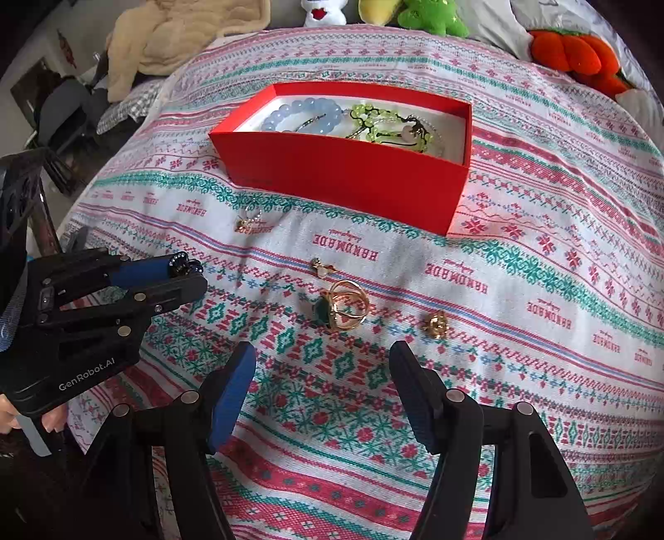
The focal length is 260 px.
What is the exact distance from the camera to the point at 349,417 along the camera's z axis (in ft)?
0.343

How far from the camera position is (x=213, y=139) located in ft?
0.530

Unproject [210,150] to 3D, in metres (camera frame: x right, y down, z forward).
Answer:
(-0.116, -0.131, 0.215)

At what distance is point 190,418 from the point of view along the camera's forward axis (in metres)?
0.062

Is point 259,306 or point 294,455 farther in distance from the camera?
point 259,306

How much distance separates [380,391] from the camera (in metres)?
0.113

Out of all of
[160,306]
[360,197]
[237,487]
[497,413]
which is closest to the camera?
[497,413]

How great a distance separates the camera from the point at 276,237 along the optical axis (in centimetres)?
16.9

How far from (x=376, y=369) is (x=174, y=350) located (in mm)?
120

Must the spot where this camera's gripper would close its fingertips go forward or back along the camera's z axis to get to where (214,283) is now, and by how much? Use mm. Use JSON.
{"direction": "forward", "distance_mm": 35}

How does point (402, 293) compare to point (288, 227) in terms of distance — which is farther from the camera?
point (288, 227)

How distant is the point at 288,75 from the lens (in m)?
0.266

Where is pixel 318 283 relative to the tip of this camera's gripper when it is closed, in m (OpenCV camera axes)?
(-0.005, -0.034, 0.024)

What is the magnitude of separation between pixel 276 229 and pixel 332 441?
134mm

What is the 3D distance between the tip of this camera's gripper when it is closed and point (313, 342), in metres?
0.010

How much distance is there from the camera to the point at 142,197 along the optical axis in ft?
0.717

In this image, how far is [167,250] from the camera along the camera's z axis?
6.98 inches

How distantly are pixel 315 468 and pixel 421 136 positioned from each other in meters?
0.197

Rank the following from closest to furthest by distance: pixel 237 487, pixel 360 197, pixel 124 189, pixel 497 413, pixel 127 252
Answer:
pixel 497 413 < pixel 237 487 < pixel 360 197 < pixel 127 252 < pixel 124 189

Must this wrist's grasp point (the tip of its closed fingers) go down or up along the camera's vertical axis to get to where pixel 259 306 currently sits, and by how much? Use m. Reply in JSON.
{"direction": "up", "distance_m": 0.021}

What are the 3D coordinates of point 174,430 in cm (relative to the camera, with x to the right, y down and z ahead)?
(-4.5, 4.4, 5.6)

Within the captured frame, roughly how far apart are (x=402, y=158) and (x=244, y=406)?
0.507ft

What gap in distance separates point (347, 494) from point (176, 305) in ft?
0.466

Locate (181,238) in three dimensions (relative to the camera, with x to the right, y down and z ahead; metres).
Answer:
(-0.117, -0.034, 0.182)

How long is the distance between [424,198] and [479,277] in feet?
0.184

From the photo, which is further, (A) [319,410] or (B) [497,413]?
(A) [319,410]

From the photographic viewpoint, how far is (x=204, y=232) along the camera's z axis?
0.605 feet
